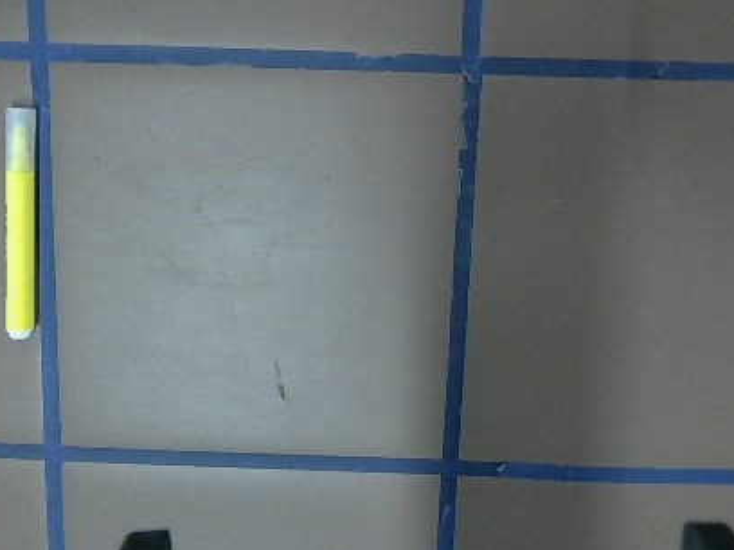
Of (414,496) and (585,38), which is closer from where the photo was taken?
(585,38)

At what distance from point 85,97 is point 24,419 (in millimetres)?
201

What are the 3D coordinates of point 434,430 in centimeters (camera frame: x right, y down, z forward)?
(4.1, 9.4, 51.0)

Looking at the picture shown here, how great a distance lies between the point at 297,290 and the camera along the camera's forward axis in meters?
0.492

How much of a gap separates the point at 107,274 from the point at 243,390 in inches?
4.22

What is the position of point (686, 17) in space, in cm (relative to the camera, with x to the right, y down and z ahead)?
(17.7, -14.3, 45.6)

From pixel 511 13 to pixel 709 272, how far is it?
189 millimetres

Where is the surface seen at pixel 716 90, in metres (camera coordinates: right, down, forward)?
(0.196, -0.104, 0.464)

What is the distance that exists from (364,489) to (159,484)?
127 mm

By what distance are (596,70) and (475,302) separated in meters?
0.149

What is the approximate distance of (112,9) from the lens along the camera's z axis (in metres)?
0.459

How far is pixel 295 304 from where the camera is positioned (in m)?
0.494

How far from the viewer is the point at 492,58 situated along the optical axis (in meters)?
0.461

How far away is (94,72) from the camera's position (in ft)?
1.529

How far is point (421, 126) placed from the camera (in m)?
0.470

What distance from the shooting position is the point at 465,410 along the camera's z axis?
1.663ft

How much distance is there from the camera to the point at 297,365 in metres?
0.502

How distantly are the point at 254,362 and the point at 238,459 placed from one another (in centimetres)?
6.3

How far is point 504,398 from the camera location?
19.88 inches

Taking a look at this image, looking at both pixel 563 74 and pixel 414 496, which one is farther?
pixel 414 496

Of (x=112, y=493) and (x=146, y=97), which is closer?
(x=146, y=97)
